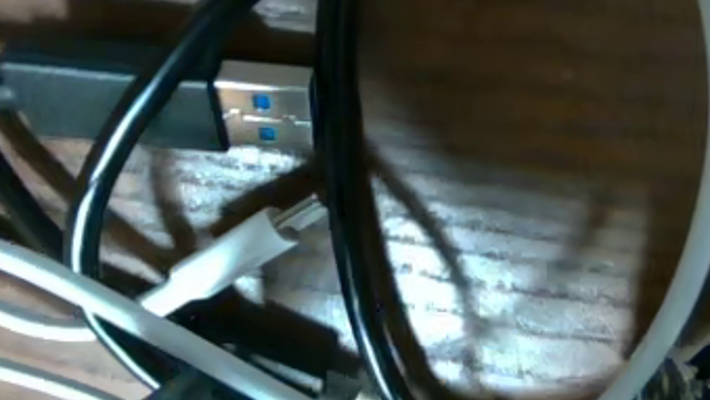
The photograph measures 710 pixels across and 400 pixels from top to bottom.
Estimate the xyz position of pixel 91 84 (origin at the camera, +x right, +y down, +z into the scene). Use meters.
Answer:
(-0.034, -0.015, 0.092)

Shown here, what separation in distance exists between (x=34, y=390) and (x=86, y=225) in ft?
0.16

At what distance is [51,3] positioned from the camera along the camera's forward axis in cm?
9.7

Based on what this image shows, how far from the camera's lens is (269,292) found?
0.358 feet

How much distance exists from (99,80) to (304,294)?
4.3cm

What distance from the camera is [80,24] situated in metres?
0.10

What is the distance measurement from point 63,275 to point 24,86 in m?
0.03

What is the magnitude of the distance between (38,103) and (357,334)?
55 millimetres

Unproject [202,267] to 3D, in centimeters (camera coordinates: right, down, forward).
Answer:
(-2.2, 1.0, 10.0)

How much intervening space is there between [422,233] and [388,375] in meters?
0.02

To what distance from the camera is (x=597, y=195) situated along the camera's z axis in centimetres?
9.2

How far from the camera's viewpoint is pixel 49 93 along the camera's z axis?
94 mm

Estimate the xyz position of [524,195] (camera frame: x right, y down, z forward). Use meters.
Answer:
(0.024, -0.001, 0.094)

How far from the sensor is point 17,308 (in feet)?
0.39

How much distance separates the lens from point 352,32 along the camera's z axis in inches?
3.44

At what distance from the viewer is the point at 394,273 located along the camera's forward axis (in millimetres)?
103

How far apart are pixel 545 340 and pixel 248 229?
4.8 cm

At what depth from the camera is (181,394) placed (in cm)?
8.4
